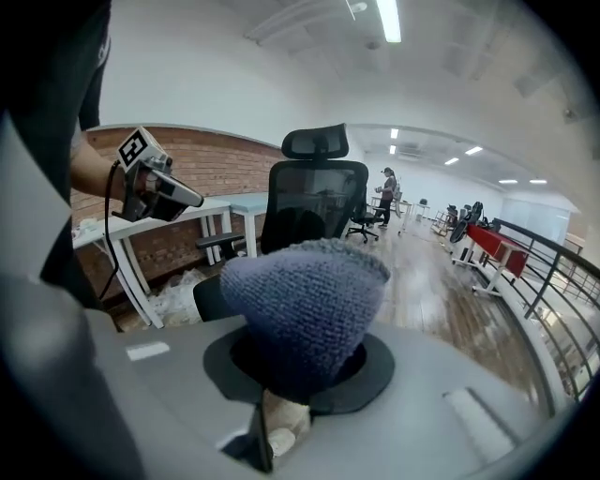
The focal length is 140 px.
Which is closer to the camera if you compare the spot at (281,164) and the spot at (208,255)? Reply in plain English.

Between the spot at (281,164) and the spot at (208,255), the one more in the foreground is the spot at (281,164).

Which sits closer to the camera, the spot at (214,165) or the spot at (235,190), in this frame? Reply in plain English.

Looking at the spot at (214,165) and the spot at (235,190), the camera sits closer to the spot at (214,165).

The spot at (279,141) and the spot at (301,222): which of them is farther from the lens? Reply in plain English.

Between the spot at (279,141) and the spot at (301,222), the greater distance from the camera belongs to the spot at (279,141).

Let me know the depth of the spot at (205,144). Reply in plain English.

By my estimate, the spot at (205,144) is 3.6 ft from the camera.

